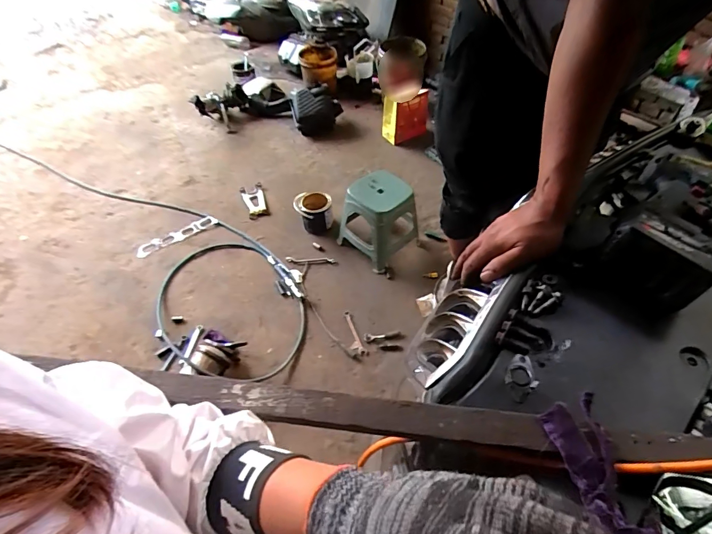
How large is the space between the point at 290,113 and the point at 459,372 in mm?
2345

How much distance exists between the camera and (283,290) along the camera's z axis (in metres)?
1.844

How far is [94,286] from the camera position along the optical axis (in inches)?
74.05

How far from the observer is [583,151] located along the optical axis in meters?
0.478

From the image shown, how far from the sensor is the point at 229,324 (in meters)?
1.741

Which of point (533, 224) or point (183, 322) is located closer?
point (533, 224)

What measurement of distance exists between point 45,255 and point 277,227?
3.314 ft

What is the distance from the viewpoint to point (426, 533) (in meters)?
0.200

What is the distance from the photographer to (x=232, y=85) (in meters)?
2.634

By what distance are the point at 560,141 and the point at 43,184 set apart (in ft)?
8.584

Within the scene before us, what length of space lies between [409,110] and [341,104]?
57.9cm

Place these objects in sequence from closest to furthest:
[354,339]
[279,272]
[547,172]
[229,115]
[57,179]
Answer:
1. [547,172]
2. [354,339]
3. [279,272]
4. [57,179]
5. [229,115]

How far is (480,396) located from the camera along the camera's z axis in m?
0.425

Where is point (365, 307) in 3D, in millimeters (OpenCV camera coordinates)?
(45, 171, 1744)

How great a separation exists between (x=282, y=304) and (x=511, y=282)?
55.00 inches

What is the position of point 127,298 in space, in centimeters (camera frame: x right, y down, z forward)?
(-93.8, 12.9, 180.9)

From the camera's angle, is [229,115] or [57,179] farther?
[229,115]

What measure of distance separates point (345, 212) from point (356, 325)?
0.531 m

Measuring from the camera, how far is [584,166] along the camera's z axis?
485mm

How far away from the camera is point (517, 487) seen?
0.718 feet

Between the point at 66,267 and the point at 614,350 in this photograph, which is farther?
the point at 66,267

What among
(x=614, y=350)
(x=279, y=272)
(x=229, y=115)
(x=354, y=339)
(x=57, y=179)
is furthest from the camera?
(x=229, y=115)

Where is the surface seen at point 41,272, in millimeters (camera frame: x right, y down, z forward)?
(-1356, 22, 1930)
